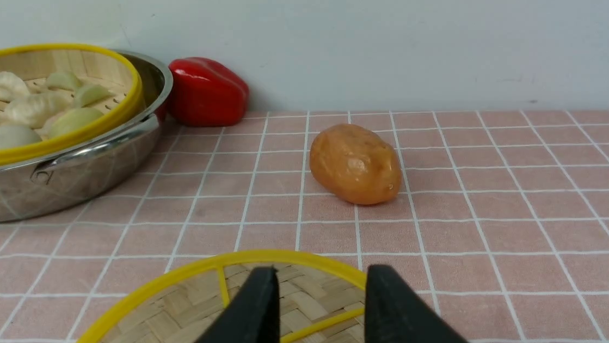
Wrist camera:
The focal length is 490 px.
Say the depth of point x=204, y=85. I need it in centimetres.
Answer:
53.1 centimetres
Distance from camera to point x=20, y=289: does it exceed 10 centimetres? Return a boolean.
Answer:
True
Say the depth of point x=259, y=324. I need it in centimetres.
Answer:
8.8 centimetres
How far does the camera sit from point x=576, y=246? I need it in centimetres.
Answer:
35.4 centimetres
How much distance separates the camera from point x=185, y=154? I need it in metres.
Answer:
0.503 metres
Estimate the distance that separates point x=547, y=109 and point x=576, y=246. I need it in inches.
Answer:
11.2 inches
